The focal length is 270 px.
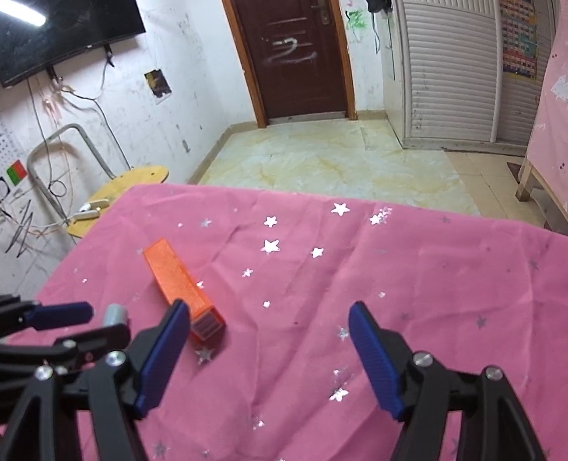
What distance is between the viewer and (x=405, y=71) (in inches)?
52.36

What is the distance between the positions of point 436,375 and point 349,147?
76.20 inches

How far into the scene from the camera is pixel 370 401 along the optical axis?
0.117 meters

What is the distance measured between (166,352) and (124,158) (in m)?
1.381

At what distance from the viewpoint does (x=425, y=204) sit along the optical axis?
1289mm

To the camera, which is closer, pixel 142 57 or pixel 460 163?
pixel 142 57

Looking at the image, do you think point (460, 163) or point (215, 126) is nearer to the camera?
point (460, 163)

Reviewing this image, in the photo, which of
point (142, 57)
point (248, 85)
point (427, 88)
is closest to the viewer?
point (142, 57)

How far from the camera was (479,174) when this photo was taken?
138.6cm

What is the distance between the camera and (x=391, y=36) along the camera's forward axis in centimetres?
127.6

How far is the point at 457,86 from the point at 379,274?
183.0cm

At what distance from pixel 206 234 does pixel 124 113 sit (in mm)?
1329

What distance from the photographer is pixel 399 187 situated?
4.673 ft

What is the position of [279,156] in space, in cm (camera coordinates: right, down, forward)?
(-3.0, -53.6, 191.1)

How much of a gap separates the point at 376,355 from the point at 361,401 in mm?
63

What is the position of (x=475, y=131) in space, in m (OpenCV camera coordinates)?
(1.380, -0.713, 1.473)

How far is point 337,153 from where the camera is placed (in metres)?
1.803

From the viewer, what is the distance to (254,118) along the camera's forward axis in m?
2.380

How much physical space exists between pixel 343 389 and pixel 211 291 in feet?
0.378

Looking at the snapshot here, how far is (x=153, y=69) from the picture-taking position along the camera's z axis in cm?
131.7

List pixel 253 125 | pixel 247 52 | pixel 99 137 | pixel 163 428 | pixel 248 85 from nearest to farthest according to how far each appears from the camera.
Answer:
pixel 163 428, pixel 99 137, pixel 247 52, pixel 248 85, pixel 253 125

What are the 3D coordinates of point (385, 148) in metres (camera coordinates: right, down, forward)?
(0.718, -0.577, 1.753)

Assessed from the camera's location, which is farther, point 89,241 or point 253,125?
point 253,125
